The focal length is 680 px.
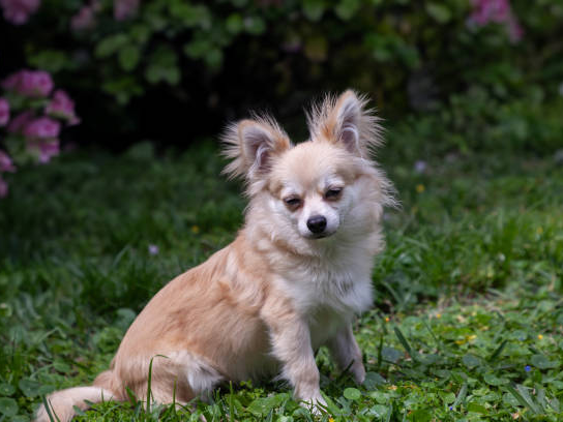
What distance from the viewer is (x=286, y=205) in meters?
2.77

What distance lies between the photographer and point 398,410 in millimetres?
2614

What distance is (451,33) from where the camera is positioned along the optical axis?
6.97 m

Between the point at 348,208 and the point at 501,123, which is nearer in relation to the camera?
the point at 348,208

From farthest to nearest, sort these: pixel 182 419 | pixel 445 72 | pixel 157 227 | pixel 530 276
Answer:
pixel 445 72 → pixel 157 227 → pixel 530 276 → pixel 182 419

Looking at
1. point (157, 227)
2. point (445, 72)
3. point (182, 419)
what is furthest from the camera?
point (445, 72)

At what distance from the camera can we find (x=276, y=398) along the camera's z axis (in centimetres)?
277

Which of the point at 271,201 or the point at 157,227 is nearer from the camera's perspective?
the point at 271,201

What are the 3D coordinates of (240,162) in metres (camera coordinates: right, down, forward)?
(-0.17, -0.20, 2.91)

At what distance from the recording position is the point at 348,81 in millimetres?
6779

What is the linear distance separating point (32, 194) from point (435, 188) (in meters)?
3.51

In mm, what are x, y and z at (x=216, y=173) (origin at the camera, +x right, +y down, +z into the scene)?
(-586, -342, 6188)

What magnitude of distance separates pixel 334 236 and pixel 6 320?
2182 millimetres

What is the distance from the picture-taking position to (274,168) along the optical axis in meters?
2.85

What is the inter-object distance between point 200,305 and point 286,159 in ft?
2.32

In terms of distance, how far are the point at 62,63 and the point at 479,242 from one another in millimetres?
3915

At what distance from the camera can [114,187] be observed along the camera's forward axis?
608cm

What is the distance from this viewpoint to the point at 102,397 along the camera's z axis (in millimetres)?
2859

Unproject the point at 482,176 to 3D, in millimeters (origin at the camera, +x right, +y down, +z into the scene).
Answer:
(1652, -285, 5636)

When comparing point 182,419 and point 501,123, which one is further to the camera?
point 501,123

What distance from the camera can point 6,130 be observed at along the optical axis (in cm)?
492

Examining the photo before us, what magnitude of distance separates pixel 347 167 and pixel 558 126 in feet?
14.1

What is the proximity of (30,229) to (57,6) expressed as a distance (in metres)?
2.18
